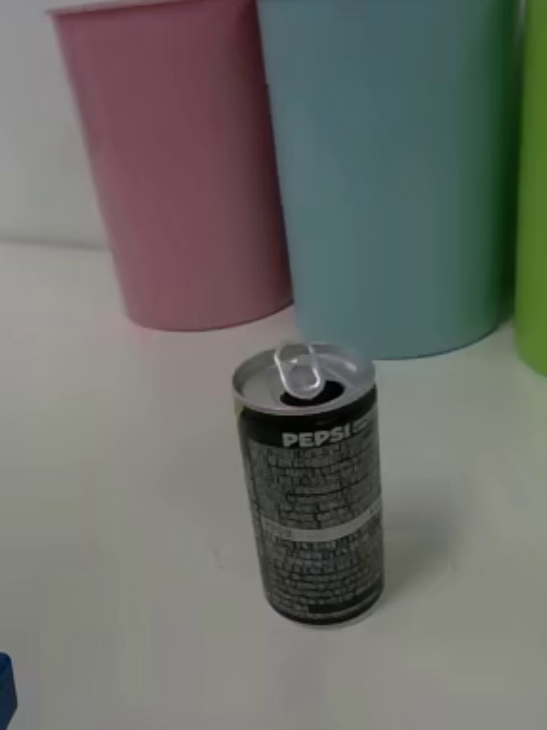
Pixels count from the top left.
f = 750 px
Prompt: Tell me the distance between the spot at pixel (267, 288) and the small dark aluminum can seen at (311, 483). Give it in cm. It may not be in the frame, in which case answer "not visible".
Response: 34.8 cm

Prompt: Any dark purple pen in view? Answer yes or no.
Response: no

Prompt: The pink bin seen at (178, 159) — depth? Give it in cm. It may not be in the frame, in which case answer "not visible".
Response: 53.1 cm

Prompt: Give a pixel on a light blue bin, and its distance along the optical axis in cm. It may not be in the frame, in which case answer "not visible".
Response: (391, 157), 45.0 cm

